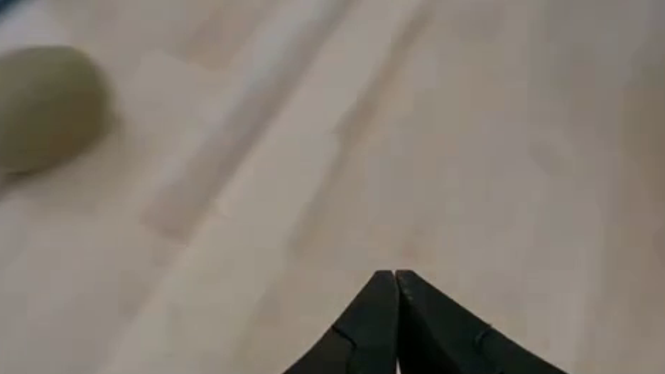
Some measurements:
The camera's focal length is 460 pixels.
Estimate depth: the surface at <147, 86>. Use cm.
27.6
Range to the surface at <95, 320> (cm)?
20.4
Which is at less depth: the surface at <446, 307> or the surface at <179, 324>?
surface at <446, 307>
